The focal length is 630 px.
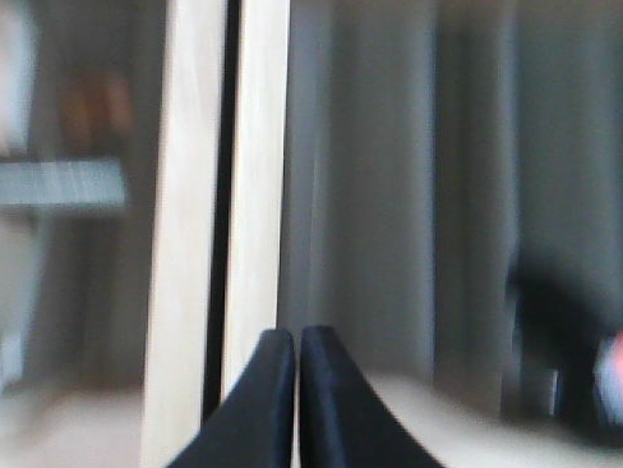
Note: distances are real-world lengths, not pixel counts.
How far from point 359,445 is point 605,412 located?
0.800 feet

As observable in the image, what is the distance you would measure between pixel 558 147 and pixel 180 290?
53.7cm

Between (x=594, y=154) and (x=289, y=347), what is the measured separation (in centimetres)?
61.5

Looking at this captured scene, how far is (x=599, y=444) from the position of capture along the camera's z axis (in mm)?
286

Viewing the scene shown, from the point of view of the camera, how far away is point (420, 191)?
62.7 centimetres

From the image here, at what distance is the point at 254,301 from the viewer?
224 mm

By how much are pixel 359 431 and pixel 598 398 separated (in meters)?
0.243

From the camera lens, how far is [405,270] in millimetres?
628

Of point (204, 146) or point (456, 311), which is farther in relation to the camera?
point (456, 311)

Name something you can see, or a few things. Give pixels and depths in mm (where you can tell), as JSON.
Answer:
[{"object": "stapler", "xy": [617, 381], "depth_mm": 289}, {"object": "upright wooden post", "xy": [254, 164]}]

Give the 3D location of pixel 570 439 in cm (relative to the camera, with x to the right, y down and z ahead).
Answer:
(12.4, 9.8, 31.2)

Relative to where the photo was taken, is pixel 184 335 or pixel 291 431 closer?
pixel 291 431

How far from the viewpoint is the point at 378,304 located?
0.632 meters

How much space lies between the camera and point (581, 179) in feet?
2.142

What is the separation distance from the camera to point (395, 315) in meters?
0.626

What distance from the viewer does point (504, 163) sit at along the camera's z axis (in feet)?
2.089

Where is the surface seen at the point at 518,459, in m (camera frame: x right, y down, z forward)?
(0.111, 0.120, 0.346)

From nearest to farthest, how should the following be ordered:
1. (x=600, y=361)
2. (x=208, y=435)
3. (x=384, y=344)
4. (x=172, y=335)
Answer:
(x=208, y=435), (x=172, y=335), (x=600, y=361), (x=384, y=344)
